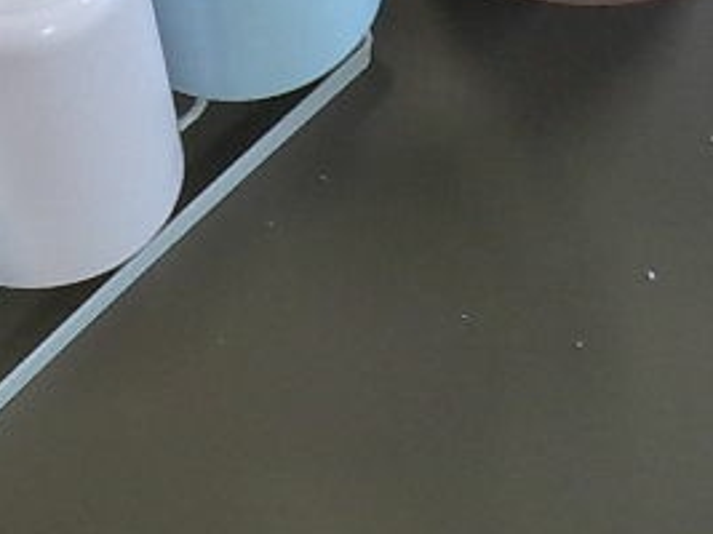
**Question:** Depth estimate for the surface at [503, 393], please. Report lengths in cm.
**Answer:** Roughly 40 centimeters.

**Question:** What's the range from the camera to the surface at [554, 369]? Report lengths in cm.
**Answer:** Roughly 40 centimeters.

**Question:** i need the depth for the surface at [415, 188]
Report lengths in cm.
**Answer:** Roughly 42 centimeters.

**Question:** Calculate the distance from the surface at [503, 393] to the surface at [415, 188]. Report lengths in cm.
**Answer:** Roughly 8 centimeters.

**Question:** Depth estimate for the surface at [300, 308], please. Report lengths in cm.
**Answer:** Roughly 41 centimeters.

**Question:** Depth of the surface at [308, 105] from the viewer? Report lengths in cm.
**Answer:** Roughly 43 centimeters.

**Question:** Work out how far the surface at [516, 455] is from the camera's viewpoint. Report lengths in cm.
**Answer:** Roughly 39 centimeters.

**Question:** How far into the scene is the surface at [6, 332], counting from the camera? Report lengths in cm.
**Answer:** Roughly 40 centimeters.

